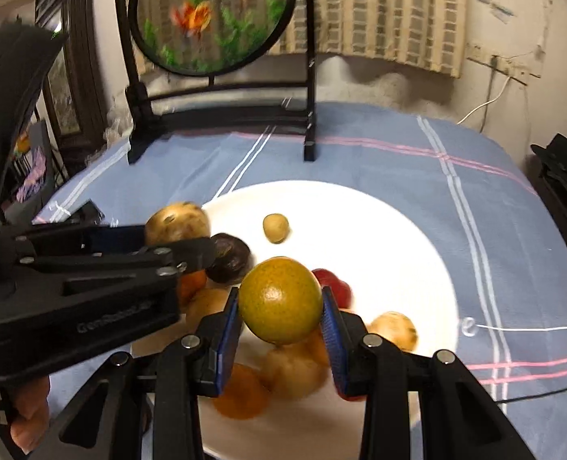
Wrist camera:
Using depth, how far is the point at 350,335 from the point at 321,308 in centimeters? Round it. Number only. 2
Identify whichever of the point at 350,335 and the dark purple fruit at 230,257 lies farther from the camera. dark purple fruit at 230,257
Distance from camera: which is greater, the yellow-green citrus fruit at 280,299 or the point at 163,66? point at 163,66
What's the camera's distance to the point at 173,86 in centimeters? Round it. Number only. 102
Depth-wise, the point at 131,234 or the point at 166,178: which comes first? point at 131,234
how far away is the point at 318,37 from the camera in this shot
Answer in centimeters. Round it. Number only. 71
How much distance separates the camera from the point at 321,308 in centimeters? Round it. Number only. 10
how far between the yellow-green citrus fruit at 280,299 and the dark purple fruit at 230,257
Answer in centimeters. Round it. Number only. 11
